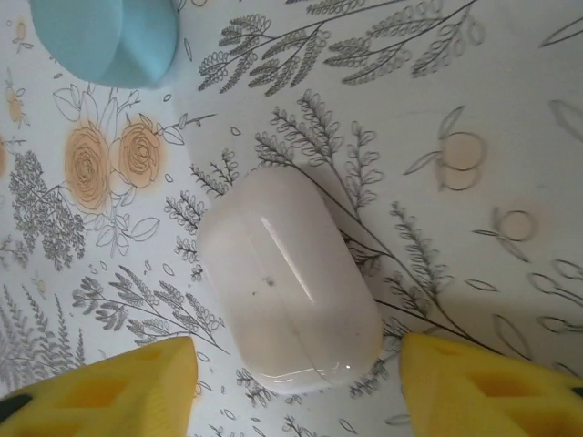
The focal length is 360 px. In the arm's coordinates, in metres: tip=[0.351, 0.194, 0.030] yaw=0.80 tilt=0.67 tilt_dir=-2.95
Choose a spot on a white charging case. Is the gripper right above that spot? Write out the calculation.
White charging case: at (287, 287)
Spot straight below the gripper: (298, 353)
Error right in the picture ~ 0.001 m
Error up in the picture ~ 0.019 m
Picture right, in the arm's axes = (cos(yaw), sin(yaw)) = (cos(0.80), sin(0.80)) = (0.697, 0.717)
Picture up, in the arm's axes = (-sin(yaw), cos(yaw)) = (-0.717, 0.697)
Move = error right * picture right + error up * picture up = 0.001 * (0.697, 0.717) + 0.019 * (-0.717, 0.697) = (-0.013, 0.014) m
New position = tip + move = (0.351, 0.194) + (-0.013, 0.014) = (0.338, 0.208) m
Distance to move = sqrt((-0.013)**2 + 0.014**2) = 0.019 m
Lined up (within 0.02 m)? 0.019 < 0.02, so yes
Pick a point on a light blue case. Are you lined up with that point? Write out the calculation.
Light blue case: at (104, 36)
Spot straight below the gripper: (298, 353)
Error right in the picture ~ -0.060 m
Error up in the picture ~ 0.091 m
Picture right, in the arm's axes = (cos(yaw), sin(yaw)) = (cos(0.80), sin(0.80)) = (0.697, 0.717)
Picture up, in the arm's axes = (-sin(yaw), cos(yaw)) = (-0.717, 0.697)
Move = error right * picture right + error up * picture up = -0.060 * (0.697, 0.717) + 0.091 * (-0.717, 0.697) = (-0.107, 0.020) m
New position = tip + move = (0.351, 0.194) + (-0.107, 0.020) = (0.244, 0.214) m
Distance to move = sqrt((-0.107)**2 + 0.020**2) = 0.109 m
Lined up (within 0.02 m)? 0.109 >= 0.02, so no
